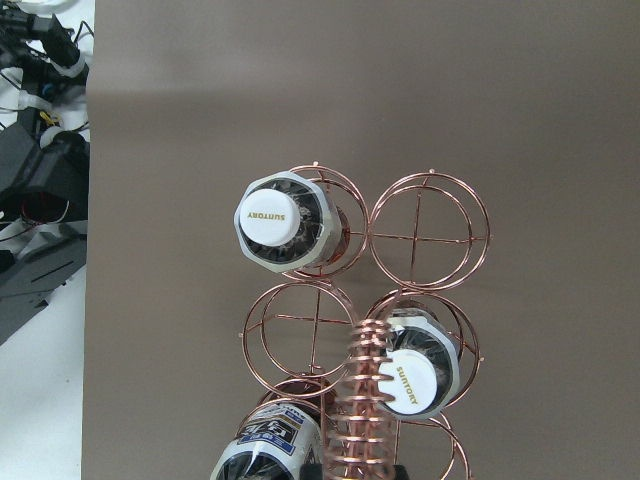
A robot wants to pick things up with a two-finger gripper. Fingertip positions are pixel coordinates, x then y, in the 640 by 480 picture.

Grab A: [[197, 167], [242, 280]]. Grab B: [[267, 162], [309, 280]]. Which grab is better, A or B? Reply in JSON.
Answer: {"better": "B", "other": "misses"}

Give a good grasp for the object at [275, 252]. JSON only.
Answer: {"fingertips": [[229, 208], [344, 237]]}

